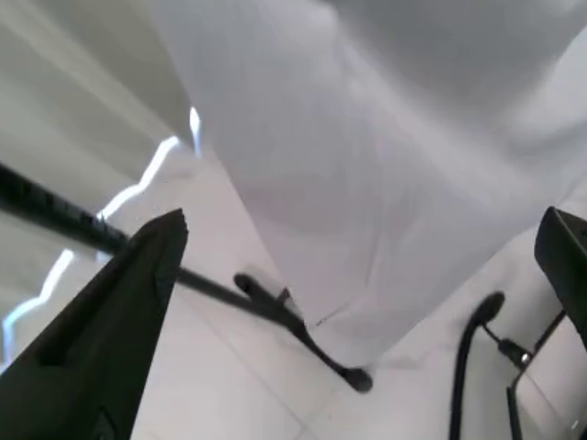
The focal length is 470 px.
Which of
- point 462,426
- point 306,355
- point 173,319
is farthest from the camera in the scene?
point 173,319

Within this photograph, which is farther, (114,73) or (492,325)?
(114,73)

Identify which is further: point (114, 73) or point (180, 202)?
point (180, 202)

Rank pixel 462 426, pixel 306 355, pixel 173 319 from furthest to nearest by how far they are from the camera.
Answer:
pixel 173 319 > pixel 306 355 > pixel 462 426

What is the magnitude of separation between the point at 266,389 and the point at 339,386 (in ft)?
0.555

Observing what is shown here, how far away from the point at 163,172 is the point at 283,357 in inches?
26.71

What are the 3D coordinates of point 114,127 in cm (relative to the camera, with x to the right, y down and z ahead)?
(-46.6, -24.2, 125.5)

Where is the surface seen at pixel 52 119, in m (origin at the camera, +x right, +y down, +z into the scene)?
(-0.565, -0.236, 1.129)

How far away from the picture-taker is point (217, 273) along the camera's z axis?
3.914 ft

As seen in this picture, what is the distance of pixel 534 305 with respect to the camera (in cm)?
88.2

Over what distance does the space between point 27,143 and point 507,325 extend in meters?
1.143

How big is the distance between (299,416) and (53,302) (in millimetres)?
803

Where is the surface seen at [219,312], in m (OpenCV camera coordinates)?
(-0.179, 0.227, 1.145)

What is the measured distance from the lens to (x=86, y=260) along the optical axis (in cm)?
134.9

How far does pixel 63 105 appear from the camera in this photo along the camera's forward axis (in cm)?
112.8

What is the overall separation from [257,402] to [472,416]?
453mm

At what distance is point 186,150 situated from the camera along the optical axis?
4.533 ft

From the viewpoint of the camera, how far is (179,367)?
1126mm

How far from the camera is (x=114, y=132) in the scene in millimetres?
1262

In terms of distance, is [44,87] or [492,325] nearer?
[492,325]

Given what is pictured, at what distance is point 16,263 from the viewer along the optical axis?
1.266 metres

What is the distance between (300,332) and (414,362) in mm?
253

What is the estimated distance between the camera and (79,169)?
125.5 cm
